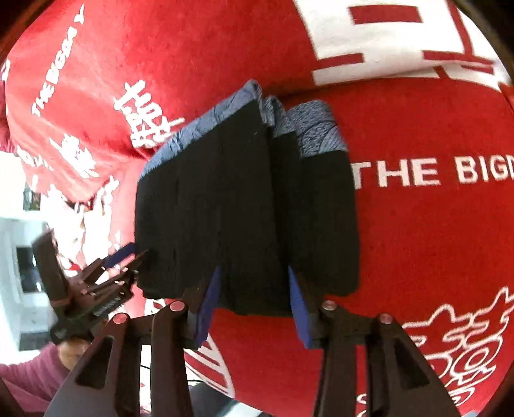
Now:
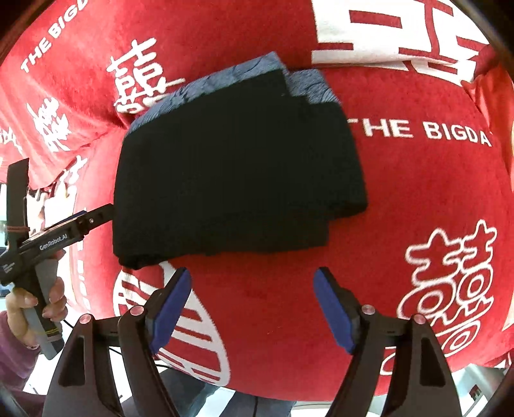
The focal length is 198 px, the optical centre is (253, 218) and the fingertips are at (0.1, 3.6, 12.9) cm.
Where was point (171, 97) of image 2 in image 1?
[170, 142]
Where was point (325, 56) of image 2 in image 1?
[330, 75]
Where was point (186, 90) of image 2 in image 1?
[182, 136]
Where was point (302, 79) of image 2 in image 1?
[297, 120]
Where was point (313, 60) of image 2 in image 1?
[318, 82]
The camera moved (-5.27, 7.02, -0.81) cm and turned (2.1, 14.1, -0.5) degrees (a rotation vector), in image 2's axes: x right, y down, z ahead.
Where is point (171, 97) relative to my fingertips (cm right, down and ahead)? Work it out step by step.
In image 1: (170, 142)
Lens distortion: too large to triangulate
Depth: about 19.3 cm
Right of the camera: about -10.1 cm
Down from the camera: about -14.7 cm
From the fingertips = (right, down, depth) - fingertips = (-10.1, -14.7, 19.3) - (0.1, 3.6, 12.9) = (-10.2, -18.3, 6.4) cm
Would the fingertips close on that exact spot? no
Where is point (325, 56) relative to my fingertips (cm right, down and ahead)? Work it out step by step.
In image 1: (330, 75)
Lens distortion: too large to triangulate
Depth: about 17.8 cm
Right of the camera: about 9.2 cm
Down from the camera: about -20.9 cm
From the fingertips = (right, down, depth) - fingertips = (9.2, -20.9, 17.8) - (0.1, 3.6, 12.9) = (9.1, -24.5, 4.9) cm
Would the fingertips close on that exact spot? no
